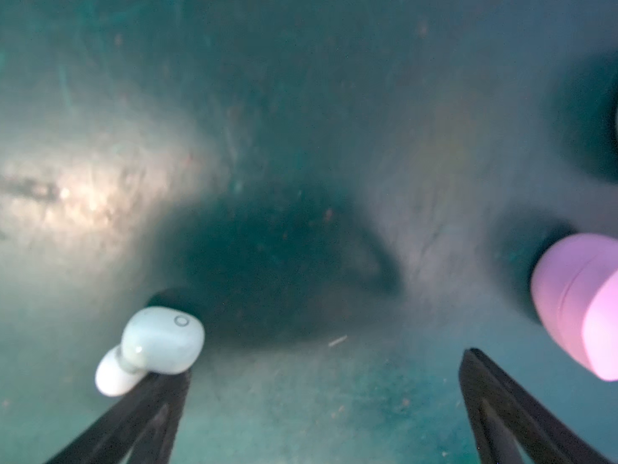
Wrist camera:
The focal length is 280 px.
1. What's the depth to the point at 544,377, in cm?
about 15 centimeters
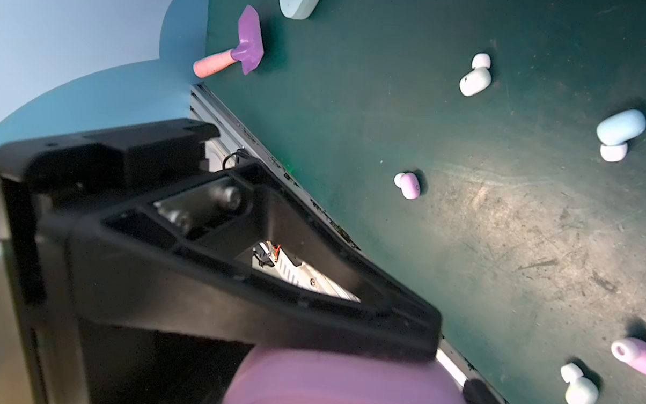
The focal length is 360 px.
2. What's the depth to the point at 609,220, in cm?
about 21 centimeters
